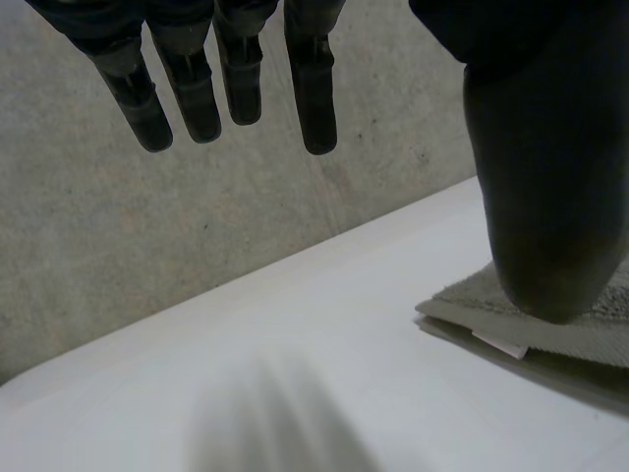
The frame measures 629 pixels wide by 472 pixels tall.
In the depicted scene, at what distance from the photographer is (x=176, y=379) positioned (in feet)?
1.165

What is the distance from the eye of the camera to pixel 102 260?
583 mm

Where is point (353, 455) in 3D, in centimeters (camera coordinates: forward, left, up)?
(19.7, -1.9, -11.1)

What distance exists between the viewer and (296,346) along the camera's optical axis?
0.334m

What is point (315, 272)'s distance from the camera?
0.521 m

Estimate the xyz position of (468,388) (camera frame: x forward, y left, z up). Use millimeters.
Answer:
(214, -85, -84)

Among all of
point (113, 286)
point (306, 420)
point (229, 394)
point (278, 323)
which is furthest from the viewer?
point (113, 286)

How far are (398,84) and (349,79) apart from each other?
9.8cm

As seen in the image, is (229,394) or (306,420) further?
(229,394)

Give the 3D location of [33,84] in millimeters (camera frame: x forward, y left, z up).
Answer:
(529, 390, 215)

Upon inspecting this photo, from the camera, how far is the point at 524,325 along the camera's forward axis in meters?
0.208

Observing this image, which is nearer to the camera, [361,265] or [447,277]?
[447,277]

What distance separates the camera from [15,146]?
1.743 ft

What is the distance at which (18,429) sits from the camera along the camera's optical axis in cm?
37.4

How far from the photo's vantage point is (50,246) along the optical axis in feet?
1.833

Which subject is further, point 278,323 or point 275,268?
point 275,268

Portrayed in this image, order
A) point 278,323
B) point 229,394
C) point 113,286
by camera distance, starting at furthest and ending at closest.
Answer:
1. point 113,286
2. point 278,323
3. point 229,394

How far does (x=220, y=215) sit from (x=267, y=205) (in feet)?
0.264

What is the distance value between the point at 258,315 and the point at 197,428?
0.593 ft

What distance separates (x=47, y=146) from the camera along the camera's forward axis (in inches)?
21.38

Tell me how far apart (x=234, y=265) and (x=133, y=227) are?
0.547 ft

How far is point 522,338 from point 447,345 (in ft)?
0.195

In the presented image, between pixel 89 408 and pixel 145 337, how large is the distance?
0.153 meters
